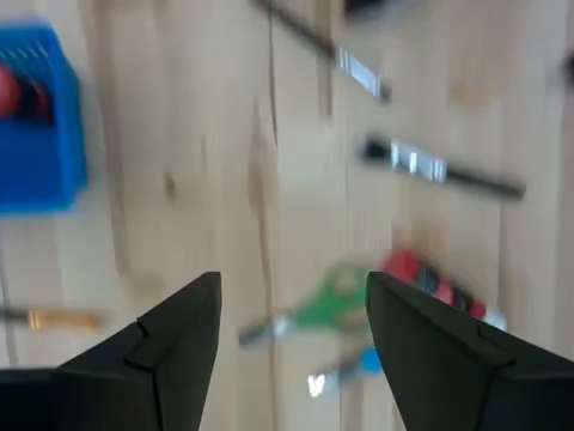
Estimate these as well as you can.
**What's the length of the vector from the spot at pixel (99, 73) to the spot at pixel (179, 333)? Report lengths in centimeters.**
Close to 27.6 cm.

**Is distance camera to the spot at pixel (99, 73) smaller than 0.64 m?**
yes

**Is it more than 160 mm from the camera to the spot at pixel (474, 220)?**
yes

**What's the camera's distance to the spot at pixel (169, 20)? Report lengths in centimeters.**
28.0 cm, roughly.

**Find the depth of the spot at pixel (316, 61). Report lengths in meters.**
Its depth is about 0.292 m.

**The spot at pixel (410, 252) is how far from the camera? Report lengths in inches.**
I'd say 12.4 in.

